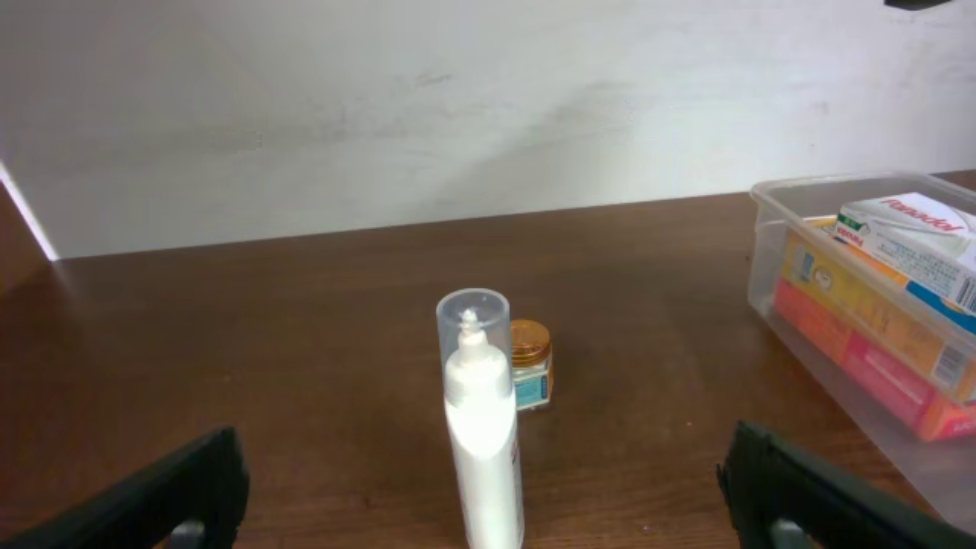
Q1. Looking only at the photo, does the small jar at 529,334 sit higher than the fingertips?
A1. Yes.

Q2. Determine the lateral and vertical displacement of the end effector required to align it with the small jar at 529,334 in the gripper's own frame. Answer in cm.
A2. It's 2.6 centimetres right and 10.1 centimetres down in the gripper's frame.

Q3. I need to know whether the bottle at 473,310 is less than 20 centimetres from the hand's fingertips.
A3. Yes

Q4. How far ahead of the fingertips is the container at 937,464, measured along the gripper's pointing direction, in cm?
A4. Around 11.3 centimetres to go.

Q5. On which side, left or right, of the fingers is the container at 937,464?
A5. For the container at 937,464, it's right.

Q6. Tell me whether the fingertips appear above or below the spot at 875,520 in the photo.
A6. The fingertips appear above the spot at 875,520 in the photo.

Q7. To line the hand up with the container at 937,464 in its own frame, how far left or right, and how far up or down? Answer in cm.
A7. The sideways and vertical offset from the gripper's axis to the container at 937,464 is 23.0 centimetres right and 12.5 centimetres down.

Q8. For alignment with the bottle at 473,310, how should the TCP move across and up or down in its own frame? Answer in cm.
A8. The in-plane displacement from the gripper axis to the bottle at 473,310 amounts to 0.5 centimetres left and 2.4 centimetres down.

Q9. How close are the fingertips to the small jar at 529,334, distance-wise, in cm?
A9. Estimated at 22.4 centimetres.

